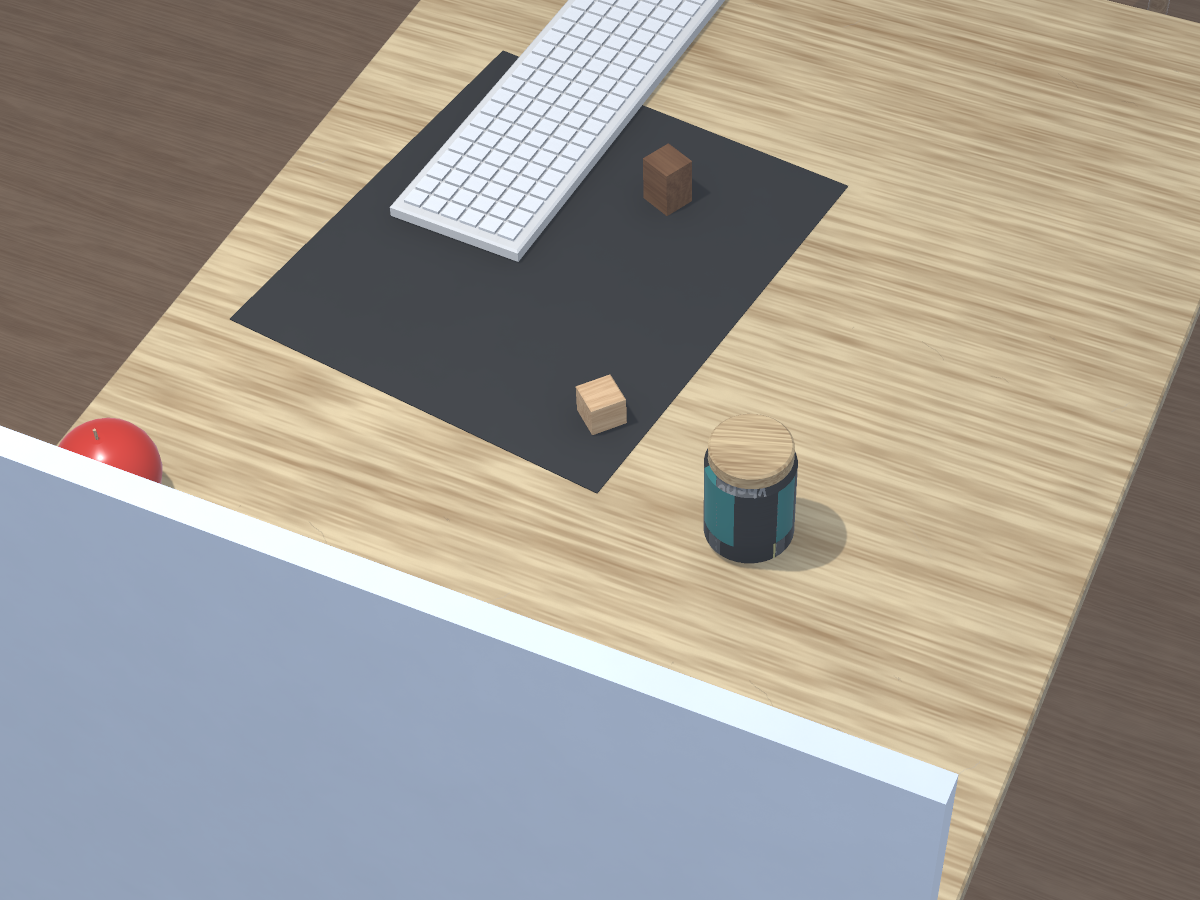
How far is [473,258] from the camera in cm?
190.3

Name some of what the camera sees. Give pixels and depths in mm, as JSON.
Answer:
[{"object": "block", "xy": [667, 179], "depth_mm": 1898}, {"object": "keyboard", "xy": [549, 121], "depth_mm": 1992}]

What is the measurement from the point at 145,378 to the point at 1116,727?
1.132m

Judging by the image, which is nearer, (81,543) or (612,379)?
(81,543)

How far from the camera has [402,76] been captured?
6.784 ft

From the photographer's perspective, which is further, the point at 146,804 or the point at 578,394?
the point at 578,394

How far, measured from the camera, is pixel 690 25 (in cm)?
207.9

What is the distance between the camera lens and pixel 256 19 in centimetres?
319.8

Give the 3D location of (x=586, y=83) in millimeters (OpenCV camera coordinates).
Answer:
(-12, -338, 2024)

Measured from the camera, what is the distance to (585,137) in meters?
1.976

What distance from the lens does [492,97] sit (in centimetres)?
201.6

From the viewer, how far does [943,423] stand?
5.787 ft

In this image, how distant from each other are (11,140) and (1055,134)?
162.6cm

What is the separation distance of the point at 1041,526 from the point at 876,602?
0.150 meters

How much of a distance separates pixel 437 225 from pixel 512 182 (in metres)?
0.081

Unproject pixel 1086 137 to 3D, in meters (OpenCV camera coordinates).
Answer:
(0.439, -0.282, 1.981)

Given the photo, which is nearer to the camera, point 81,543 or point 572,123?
point 81,543

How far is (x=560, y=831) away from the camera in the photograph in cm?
134.4
